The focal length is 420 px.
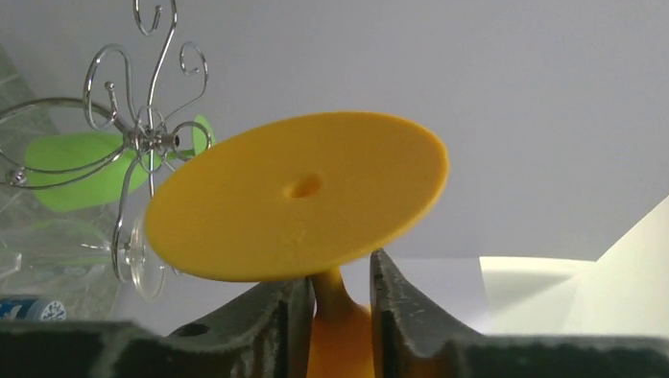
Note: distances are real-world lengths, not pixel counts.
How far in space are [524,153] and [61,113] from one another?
0.825 metres

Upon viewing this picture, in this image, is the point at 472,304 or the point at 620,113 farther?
the point at 472,304

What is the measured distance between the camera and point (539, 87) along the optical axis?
662 mm

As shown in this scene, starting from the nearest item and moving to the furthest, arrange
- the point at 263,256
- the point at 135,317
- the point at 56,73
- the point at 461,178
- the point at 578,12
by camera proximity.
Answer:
the point at 263,256 < the point at 578,12 < the point at 56,73 < the point at 461,178 < the point at 135,317

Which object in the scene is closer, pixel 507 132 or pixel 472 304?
pixel 507 132

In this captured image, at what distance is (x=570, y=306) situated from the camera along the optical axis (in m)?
0.994

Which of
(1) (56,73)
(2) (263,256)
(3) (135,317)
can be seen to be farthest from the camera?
(3) (135,317)

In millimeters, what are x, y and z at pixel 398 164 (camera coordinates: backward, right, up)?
(-120, 19, 7)

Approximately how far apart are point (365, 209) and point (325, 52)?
566mm

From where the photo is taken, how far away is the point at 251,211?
0.383ft

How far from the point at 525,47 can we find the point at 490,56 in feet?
0.165

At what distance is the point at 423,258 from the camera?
41.87 inches

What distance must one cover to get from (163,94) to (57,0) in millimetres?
177

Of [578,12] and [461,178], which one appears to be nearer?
[578,12]

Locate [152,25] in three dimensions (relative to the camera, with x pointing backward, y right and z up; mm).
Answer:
(-609, -257, 231)

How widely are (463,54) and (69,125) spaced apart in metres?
0.670

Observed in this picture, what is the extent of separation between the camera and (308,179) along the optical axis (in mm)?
126

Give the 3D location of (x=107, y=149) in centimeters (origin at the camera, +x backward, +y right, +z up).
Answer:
(-43.0, -22.8, 4.0)

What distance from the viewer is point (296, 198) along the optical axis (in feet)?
0.391

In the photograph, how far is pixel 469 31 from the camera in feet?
1.953

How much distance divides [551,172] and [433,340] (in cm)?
85.9

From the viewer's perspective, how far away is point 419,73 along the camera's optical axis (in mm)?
654

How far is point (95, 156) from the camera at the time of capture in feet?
1.386
